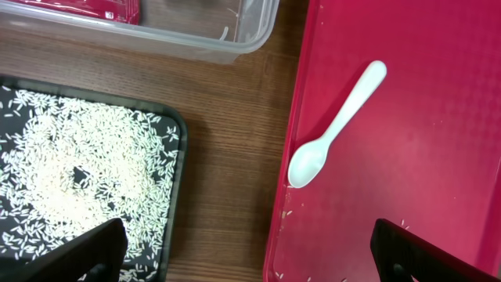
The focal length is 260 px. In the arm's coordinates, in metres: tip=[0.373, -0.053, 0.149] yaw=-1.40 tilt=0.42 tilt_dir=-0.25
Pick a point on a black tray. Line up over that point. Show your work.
Black tray: pixel (14, 82)
Spot straight below the gripper: (221, 164)
Offset right in the image ≈ -0.173 m
Offset up in the image ≈ 0.073 m
Image right, in the arm's axes = (cos(yaw), sin(yaw)) = (cos(-1.40), sin(-1.40)) = (0.170, -0.985)
Image up, in the arm's axes = (-sin(yaw), cos(yaw)) = (0.985, 0.170)
Move = offset right · image right + offset up · image up = -0.173 · (0.170, -0.985) + 0.073 · (0.985, 0.170) = (0.042, 0.183) m
Target = tip + move = (0.373, -0.053) + (0.042, 0.183) = (0.415, 0.130) m
Distance to move = √(0.042² + 0.183²) = 0.188 m
Already lined up (within 0.02 m)? 0.188 ≥ 0.02, so no
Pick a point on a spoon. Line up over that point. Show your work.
Spoon: pixel (308, 159)
Spot straight below the gripper: (221, 164)
Offset right in the image ≈ 0.088 m
Offset up in the image ≈ 0.005 m
Image right, in the arm's axes = (cos(yaw), sin(yaw)) = (cos(-1.40), sin(-1.40)) = (0.170, -0.985)
Image up, in the arm's axes = (-sin(yaw), cos(yaw)) = (0.985, 0.170)
Move = offset right · image right + offset up · image up = 0.088 · (0.170, -0.985) + 0.005 · (0.985, 0.170) = (0.020, -0.086) m
Target = tip + move = (0.373, -0.053) + (0.020, -0.086) = (0.393, -0.139) m
Distance to move = √(0.020² + (-0.086)²) = 0.088 m
Already lined up (within 0.02 m)? 0.088 ≥ 0.02, so no
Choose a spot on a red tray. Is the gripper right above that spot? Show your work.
Red tray: pixel (409, 171)
Spot straight below the gripper: (221, 164)
Offset right in the image ≈ 0.217 m
Offset up in the image ≈ -0.013 m
Image right, in the arm's axes = (cos(yaw), sin(yaw)) = (cos(-1.40), sin(-1.40)) = (0.170, -0.985)
Image up, in the arm's axes = (-sin(yaw), cos(yaw)) = (0.985, 0.170)
Move = offset right · image right + offset up · image up = 0.217 · (0.170, -0.985) + (-0.013) · (0.985, 0.170) = (0.024, -0.216) m
Target = tip + move = (0.373, -0.053) + (0.024, -0.216) = (0.397, -0.269) m
Distance to move = √(0.024² + (-0.216)²) = 0.217 m
Lined up (within 0.02 m)? 0.217 ≥ 0.02, so no
